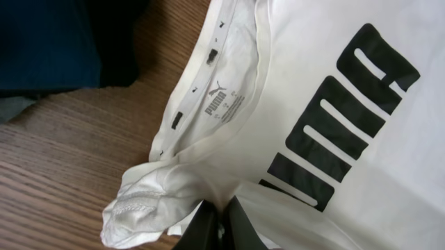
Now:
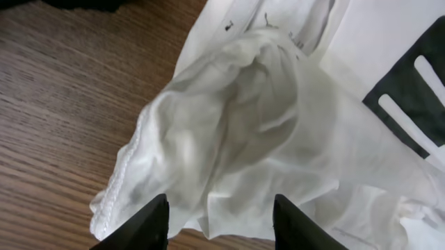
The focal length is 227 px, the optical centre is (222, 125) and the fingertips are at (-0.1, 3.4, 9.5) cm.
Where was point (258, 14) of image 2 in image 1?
[212, 82]
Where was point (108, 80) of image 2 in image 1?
[119, 126]
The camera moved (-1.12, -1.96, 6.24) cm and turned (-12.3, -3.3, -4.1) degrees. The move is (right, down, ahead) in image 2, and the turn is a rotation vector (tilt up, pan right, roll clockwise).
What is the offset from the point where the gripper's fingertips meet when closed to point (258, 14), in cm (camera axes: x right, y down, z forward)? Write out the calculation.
In image 1: (212, 82)
Lens distortion: small
With the camera's turn undone = (212, 82) rotated by (12.3, 3.3, 4.1) degrees = (230, 28)
Parallax in x = 230 - 258 = -28 px
Pixels from centre = 230 - 222 = 8 px
Depth = (focal length × move right - pixels from centre × move ahead) / parallax = (227 × (-1.12) - 8 × 6.24) / (-28) = (-254.24 - 49.92) / (-28) = -304.16 / (-28) = 10.9 cm
Right of the camera = (x - centre x) × depth / focal length = (258 - 222) × 10.9 / 227 = 1.7 cm
Down from the camera = (y - centre y) × depth / focal length = (14 - 125) × 10.9 / 227 = -5.3 cm
From the fingertips = (right, down, depth) - fingertips = (1.7, -5.3, 10.9) - (-0.1, 3.4, 9.5) = (1.8, -8.7, 1.4) cm
Would the fingertips close on that exact spot? no
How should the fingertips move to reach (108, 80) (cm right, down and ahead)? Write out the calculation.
In image 1: (119, 126)
Lens distortion: small
With the camera's turn undone = (119, 126) rotated by (12.3, 3.3, 4.1) degrees = (134, 70)
Parallax in x = 134 - 108 = 26 px
Pixels from centre = 134 - 222 = -88 px
Depth = (focal length × move right - pixels from centre × move ahead) / parallax = (227 × (-1.12) - (-88) × 6.24) / 26 = (-254.24 - (-549.12)) / 26 = 294.88 / 26 = 11.3 cm
Right of the camera = (x - centre x) × depth / focal length = (108 - 222) × 11.3 / 227 = -5.7 cm
Down from the camera = (y - centre y) × depth / focal length = (80 - 125) × 11.3 / 227 = -2.2 cm
From the fingertips = (right, down, depth) - fingertips = (-5.7, -2.2, 11.3) - (-0.1, 3.4, 9.5) = (-5.6, -5.6, 1.8) cm
Would the fingertips close on that exact spot? no
